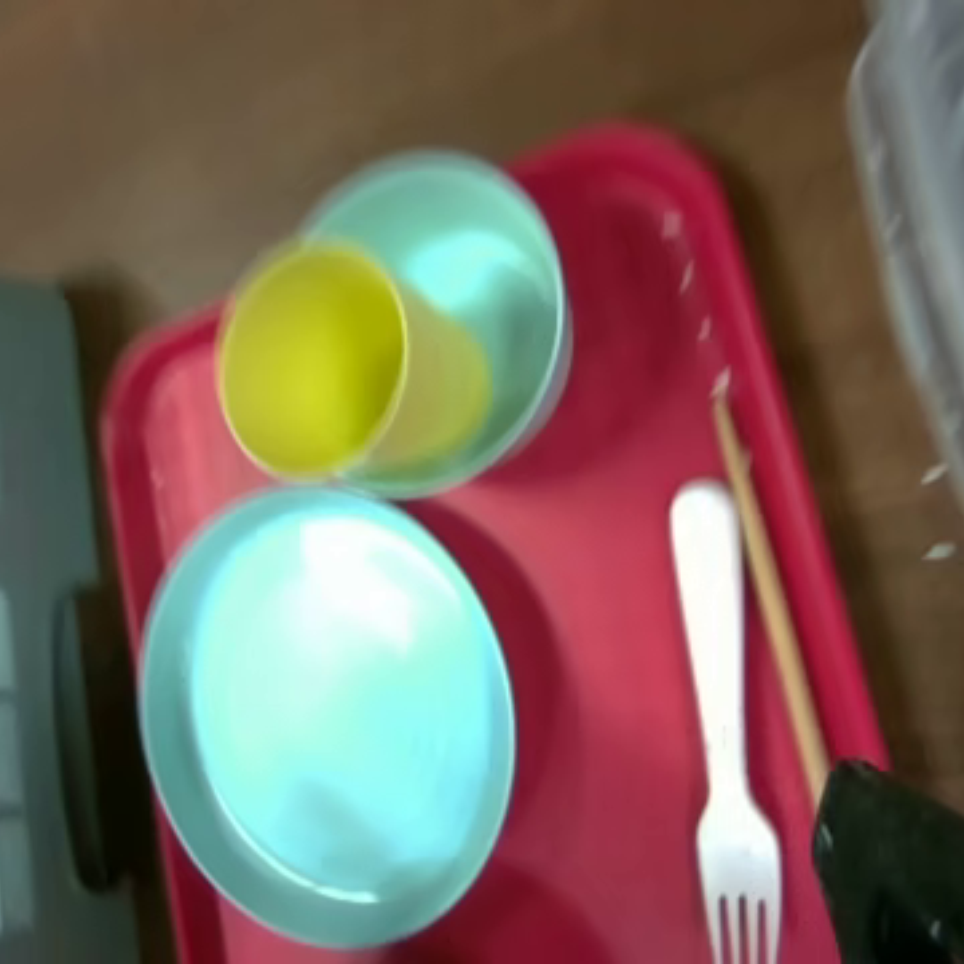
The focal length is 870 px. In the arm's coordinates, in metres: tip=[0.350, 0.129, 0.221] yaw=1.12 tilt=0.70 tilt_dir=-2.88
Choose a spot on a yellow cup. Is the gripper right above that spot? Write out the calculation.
Yellow cup: at (349, 373)
Going straight down, the gripper lands at: (721, 635)
Offset right in the picture ≈ -0.121 m
Offset up in the picture ≈ 0.091 m
Picture right, in the arm's axes = (cos(yaw), sin(yaw)) = (cos(1.12), sin(1.12)) = (0.436, 0.900)
Picture up, in the arm's axes = (-sin(yaw), cos(yaw)) = (-0.900, 0.436)
Move = offset right * picture right + offset up * picture up = -0.121 * (0.436, 0.900) + 0.091 * (-0.900, 0.436) = (-0.135, -0.069) m
New position = tip + move = (0.350, 0.129) + (-0.135, -0.069) = (0.215, 0.060) m
Distance to move = sqrt((-0.135)^2 + (-0.069)^2) = 0.152 m
Lined up (within 0.02 m)? 0.152 >= 0.02, so no
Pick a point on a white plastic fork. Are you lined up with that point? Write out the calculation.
White plastic fork: at (737, 839)
Going straight down, the gripper lands at: (721, 635)
Offset right in the picture ≈ 0.004 m
Offset up in the picture ≈ -0.066 m
Picture right, in the arm's axes = (cos(yaw), sin(yaw)) = (cos(1.12), sin(1.12)) = (0.436, 0.900)
Picture up, in the arm's axes = (-sin(yaw), cos(yaw)) = (-0.900, 0.436)
Move = offset right * picture right + offset up * picture up = 0.004 * (0.436, 0.900) + (-0.066) * (-0.900, 0.436) = (0.061, -0.025) m
New position = tip + move = (0.350, 0.129) + (0.061, -0.025) = (0.411, 0.104) m
Distance to move = sqrt(0.061^2 + (-0.025)^2) = 0.066 m
Lined up (within 0.02 m)? 0.066 >= 0.02, so no
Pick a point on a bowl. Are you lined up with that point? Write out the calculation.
Bowl: at (328, 700)
Going straight down, the gripper lands at: (721, 635)
Offset right in the picture ≈ -0.161 m
Offset up in the picture ≈ -0.037 m
Picture right, in the arm's axes = (cos(yaw), sin(yaw)) = (cos(1.12), sin(1.12)) = (0.436, 0.900)
Picture up, in the arm's axes = (-sin(yaw), cos(yaw)) = (-0.900, 0.436)
Move = offset right * picture right + offset up * picture up = -0.161 * (0.436, 0.900) + (-0.037) * (-0.900, 0.436) = (-0.037, -0.161) m
New position = tip + move = (0.350, 0.129) + (-0.037, -0.161) = (0.313, -0.032) m
Distance to move = sqrt((-0.037)^2 + (-0.161)^2) = 0.165 m
Lined up (within 0.02 m)? 0.165 >= 0.02, so no
